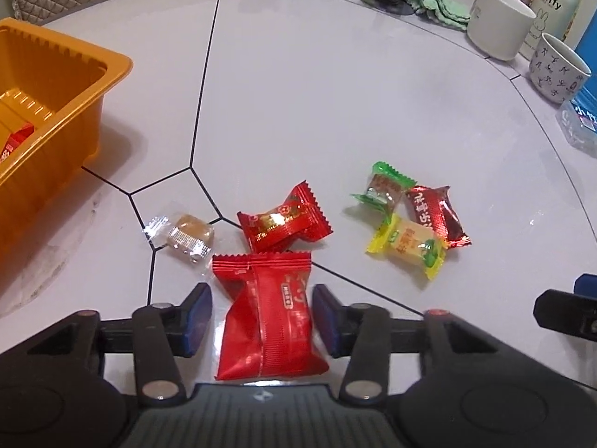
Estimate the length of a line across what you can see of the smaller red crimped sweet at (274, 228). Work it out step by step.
Actual size ≈ 4.4 cm
Edges: (247, 241), (319, 207)
Size in pixels = √((319 - 247)² + (241 - 207)²) = 80 px
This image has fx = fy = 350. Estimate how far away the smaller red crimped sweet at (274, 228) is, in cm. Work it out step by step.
Depth = focal length × actual size / size in pixels = 350 × 4.4 / 80 = 19.3 cm
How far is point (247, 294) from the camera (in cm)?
15.5
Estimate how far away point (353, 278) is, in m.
0.191
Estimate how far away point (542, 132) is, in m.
0.288
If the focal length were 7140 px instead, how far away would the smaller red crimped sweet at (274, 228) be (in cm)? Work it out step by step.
Depth = focal length × actual size / size in pixels = 7140 × 4.4 / 80 = 392.7 cm
